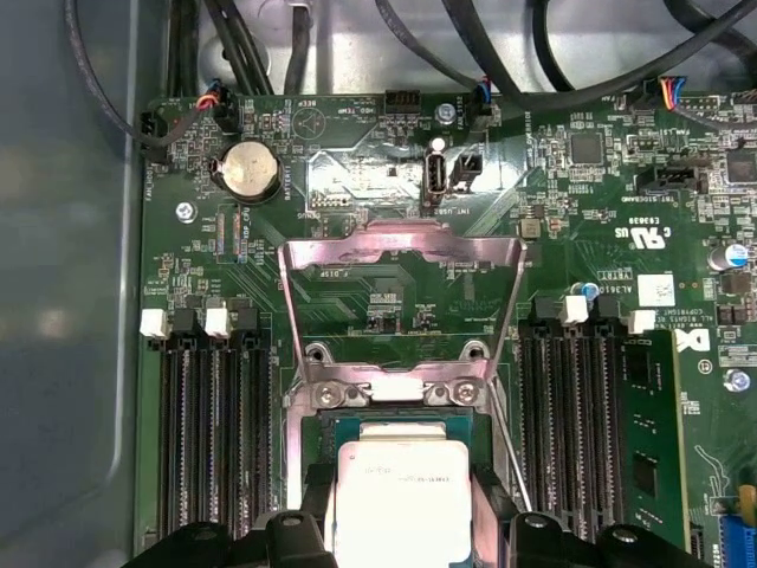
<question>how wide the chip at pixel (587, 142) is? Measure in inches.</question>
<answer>0.5</answer>
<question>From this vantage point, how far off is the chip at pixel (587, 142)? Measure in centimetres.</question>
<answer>17.2</answer>
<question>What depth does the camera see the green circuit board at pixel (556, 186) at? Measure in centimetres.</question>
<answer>17.1</answer>
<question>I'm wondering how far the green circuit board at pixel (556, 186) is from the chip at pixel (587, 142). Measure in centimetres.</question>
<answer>2.0</answer>
